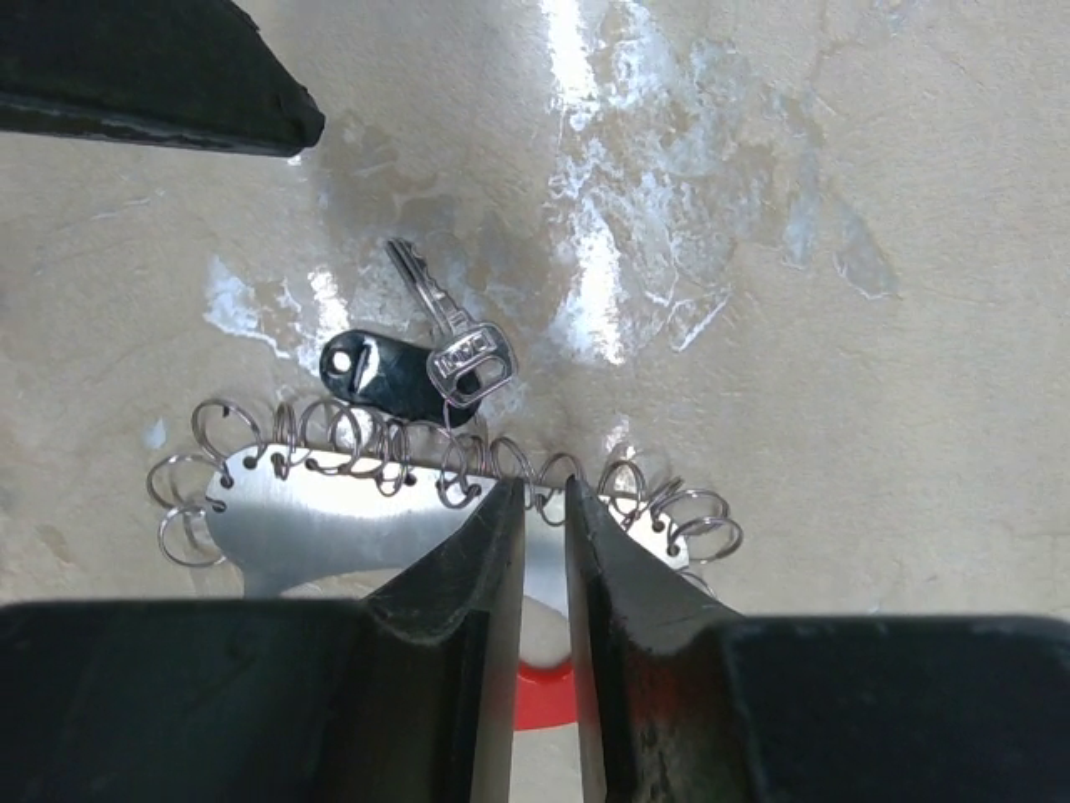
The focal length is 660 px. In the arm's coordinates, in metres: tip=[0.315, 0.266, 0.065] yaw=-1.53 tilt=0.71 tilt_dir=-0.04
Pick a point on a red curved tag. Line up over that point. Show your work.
Red curved tag: at (544, 690)
Going straight down, the gripper lands at: (532, 438)
Error right in the picture ≈ 0.003 m
Error up in the picture ≈ -0.086 m
Picture right, in the arm's axes = (cos(yaw), sin(yaw)) = (cos(-1.53), sin(-1.53)) = (0.041, -0.999)
Picture up, in the arm's axes = (-sin(yaw), cos(yaw)) = (0.999, 0.041)
Move = error right · picture right + error up · picture up = 0.003 · (0.041, -0.999) + (-0.086) · (0.999, 0.041) = (-0.086, -0.007) m
New position = tip + move = (0.315, 0.266) + (-0.086, -0.007) = (0.229, 0.259) m
Length of the move = √((-0.086)² + (-0.007)²) = 0.086 m
Lined up to begin with (within 0.02 m)? 0.086 ≥ 0.02, so no
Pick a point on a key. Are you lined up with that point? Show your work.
Key: at (470, 347)
Going straight down, the gripper lands at: (532, 438)
Error right in the picture ≈ -0.018 m
Error up in the picture ≈ 0.028 m
Picture right, in the arm's axes = (cos(yaw), sin(yaw)) = (cos(-1.53), sin(-1.53)) = (0.041, -0.999)
Picture up, in the arm's axes = (-sin(yaw), cos(yaw)) = (0.999, 0.041)
Move = error right · picture right + error up · picture up = -0.018 · (0.041, -0.999) + 0.028 · (0.999, 0.041) = (0.027, 0.019) m
New position = tip + move = (0.315, 0.266) + (0.027, 0.019) = (0.342, 0.285) m
Length of the move = √(0.027² + 0.019²) = 0.033 m
Lined up (within 0.02 m)? 0.033 ≥ 0.02, so no
